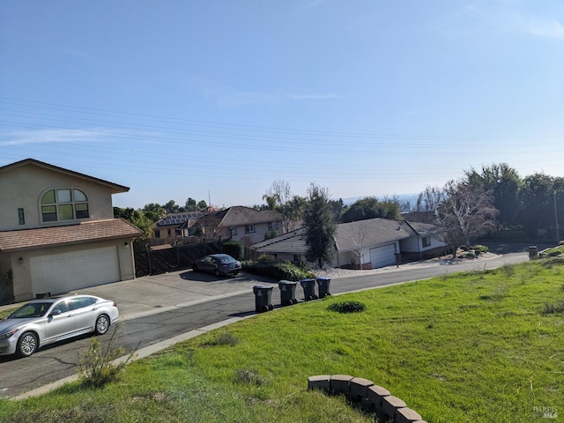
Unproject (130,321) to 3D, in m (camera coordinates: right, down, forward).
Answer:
(-5.63, 4.09, 16.81)

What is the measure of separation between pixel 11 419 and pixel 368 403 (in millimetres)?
5006

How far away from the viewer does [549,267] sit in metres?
20.2

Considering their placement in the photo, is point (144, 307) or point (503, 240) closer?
point (144, 307)

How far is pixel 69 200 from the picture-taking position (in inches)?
1032

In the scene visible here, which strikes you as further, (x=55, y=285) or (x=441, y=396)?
(x=55, y=285)

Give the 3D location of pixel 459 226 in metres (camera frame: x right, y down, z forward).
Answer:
(21.00, 1.72, 53.38)

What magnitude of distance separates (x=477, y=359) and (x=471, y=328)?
6.86 feet

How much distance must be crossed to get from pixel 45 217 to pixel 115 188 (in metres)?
4.30

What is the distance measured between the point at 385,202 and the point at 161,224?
32.5 m

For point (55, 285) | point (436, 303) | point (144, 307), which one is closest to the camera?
point (436, 303)

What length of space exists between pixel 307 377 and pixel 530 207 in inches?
2670

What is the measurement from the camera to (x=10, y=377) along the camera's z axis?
33.4 feet

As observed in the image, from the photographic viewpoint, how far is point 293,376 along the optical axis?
8164 millimetres

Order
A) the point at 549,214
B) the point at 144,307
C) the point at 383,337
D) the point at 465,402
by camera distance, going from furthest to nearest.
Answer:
the point at 549,214 > the point at 144,307 > the point at 383,337 > the point at 465,402

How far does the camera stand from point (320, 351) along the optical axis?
9.73 metres

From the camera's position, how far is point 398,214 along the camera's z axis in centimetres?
6419

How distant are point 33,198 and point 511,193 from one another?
214 feet

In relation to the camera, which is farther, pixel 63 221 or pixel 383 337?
pixel 63 221

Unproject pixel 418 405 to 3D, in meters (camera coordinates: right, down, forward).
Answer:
(2.06, 2.94, 6.83)

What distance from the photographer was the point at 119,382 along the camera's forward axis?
7.89 m

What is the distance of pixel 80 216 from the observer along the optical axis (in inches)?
1048

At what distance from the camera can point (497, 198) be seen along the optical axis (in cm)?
6988
